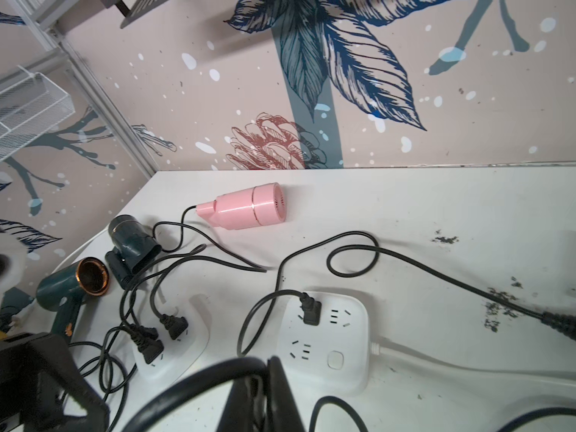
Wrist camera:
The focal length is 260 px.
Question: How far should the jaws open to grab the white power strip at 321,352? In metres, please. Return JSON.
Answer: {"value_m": 0.098}

